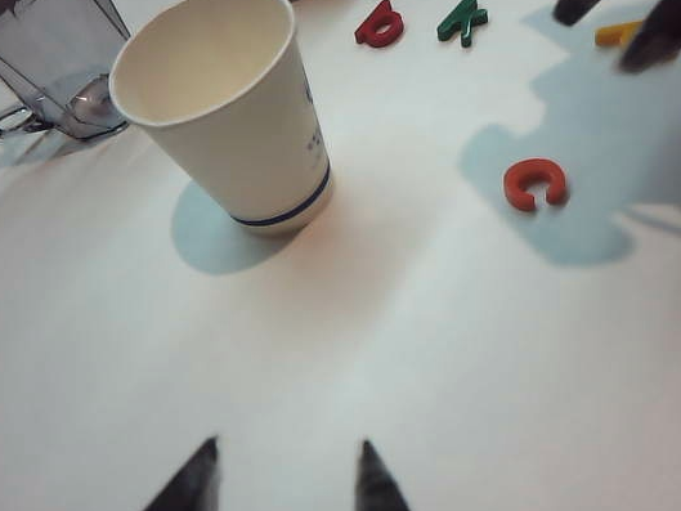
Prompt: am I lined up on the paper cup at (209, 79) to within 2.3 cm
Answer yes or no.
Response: no

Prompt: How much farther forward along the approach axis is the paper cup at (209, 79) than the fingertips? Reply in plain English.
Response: For the fingertips to be even with the paper cup at (209, 79), the arm must advance 7.5 in.

